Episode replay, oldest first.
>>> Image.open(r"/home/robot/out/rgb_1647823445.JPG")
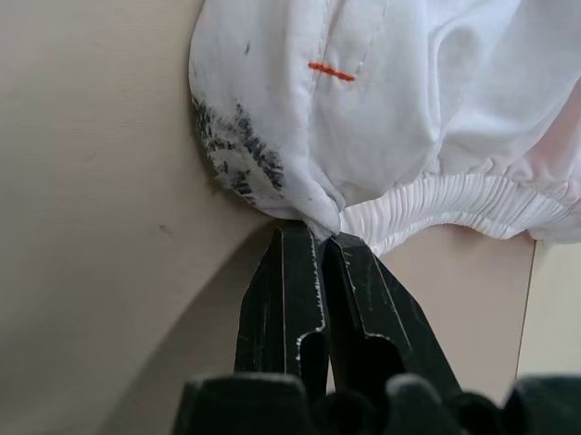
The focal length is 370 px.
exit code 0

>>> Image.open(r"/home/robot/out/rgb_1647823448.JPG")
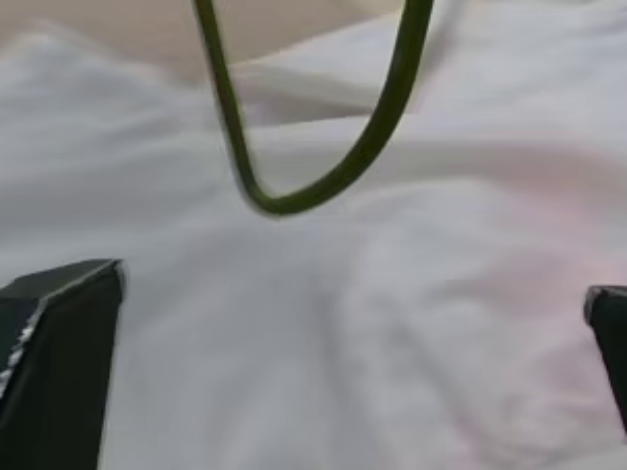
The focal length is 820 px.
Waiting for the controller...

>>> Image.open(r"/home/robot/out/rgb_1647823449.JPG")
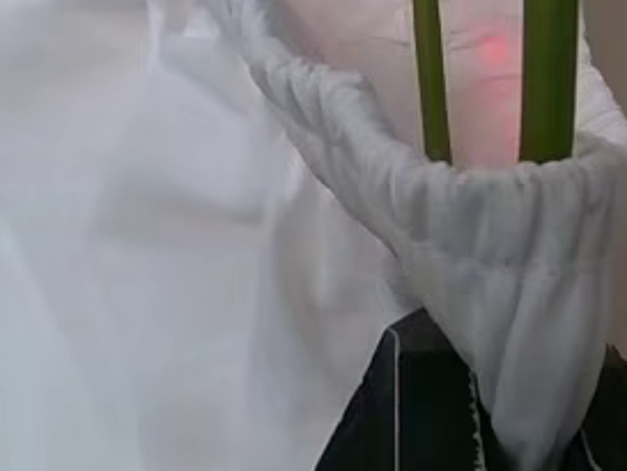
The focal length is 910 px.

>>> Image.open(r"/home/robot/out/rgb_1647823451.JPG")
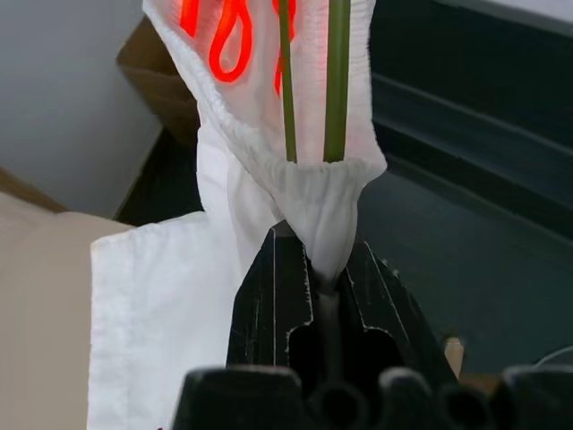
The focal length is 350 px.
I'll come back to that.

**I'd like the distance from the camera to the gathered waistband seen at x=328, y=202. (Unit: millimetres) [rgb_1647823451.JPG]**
approx. 66 mm

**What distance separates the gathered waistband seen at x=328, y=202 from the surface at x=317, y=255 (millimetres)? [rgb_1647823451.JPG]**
approx. 11 mm

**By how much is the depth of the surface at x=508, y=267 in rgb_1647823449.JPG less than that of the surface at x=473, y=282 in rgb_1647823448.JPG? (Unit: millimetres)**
262 mm

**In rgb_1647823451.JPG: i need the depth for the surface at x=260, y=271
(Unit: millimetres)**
approx. 67 mm

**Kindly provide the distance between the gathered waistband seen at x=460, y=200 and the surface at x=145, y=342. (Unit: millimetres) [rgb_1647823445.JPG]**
approx. 103 mm

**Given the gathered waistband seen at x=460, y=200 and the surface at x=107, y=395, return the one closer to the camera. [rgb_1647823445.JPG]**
the surface at x=107, y=395

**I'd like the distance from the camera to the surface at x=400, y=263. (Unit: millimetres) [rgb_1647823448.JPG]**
approx. 330 mm

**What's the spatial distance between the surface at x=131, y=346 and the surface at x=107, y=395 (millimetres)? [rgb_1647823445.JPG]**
approx. 12 mm

